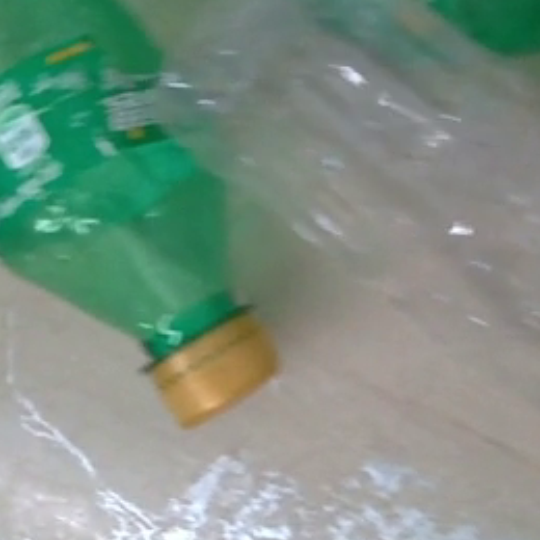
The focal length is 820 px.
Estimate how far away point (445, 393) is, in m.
0.227
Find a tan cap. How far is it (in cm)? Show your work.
Pixel: (225, 362)
Endpoints: (165, 402), (269, 337)
Apparent span = √((269 − 165)² + (402 − 337)²) = 123 px
True span ≈ 2.9 cm
Distance from the camera = focal length × true span / apparent span = 820 × 2.9 / 123 = 19.3 cm
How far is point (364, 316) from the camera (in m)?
0.233
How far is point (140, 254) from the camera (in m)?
0.193
